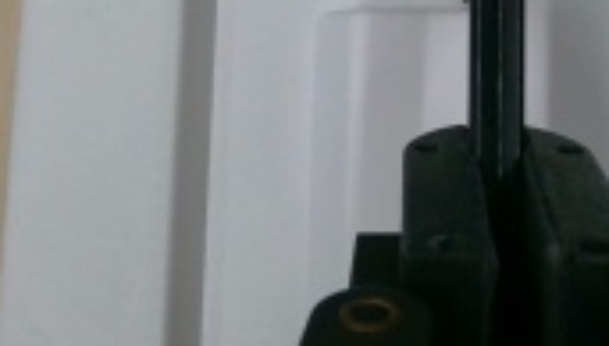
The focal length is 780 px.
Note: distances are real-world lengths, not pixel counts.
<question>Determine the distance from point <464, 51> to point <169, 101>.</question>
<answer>5.2cm</answer>
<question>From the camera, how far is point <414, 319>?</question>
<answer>6.9cm</answer>
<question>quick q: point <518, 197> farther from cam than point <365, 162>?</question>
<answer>no</answer>
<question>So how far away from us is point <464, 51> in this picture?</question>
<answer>12.9cm</answer>
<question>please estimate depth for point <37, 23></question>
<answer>14.4cm</answer>
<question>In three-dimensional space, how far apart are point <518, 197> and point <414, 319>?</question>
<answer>2.8cm</answer>
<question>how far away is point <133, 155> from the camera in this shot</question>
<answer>13.8cm</answer>
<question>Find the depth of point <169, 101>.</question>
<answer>13.8cm</answer>
